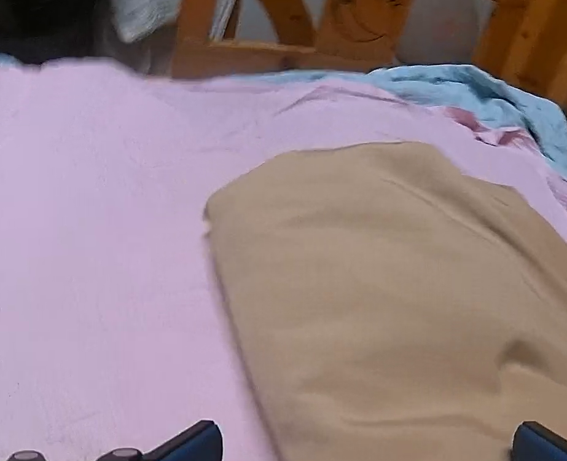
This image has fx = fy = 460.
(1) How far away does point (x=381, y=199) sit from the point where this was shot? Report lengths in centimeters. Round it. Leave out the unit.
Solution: 25
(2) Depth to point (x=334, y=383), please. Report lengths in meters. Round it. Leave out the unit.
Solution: 0.17
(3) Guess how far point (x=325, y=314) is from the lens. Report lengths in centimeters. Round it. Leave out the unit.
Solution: 20
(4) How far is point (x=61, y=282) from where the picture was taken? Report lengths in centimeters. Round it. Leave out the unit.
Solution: 26
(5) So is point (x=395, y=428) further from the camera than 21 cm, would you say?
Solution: no
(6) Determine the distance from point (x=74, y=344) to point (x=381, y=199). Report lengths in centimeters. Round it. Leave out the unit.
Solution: 19
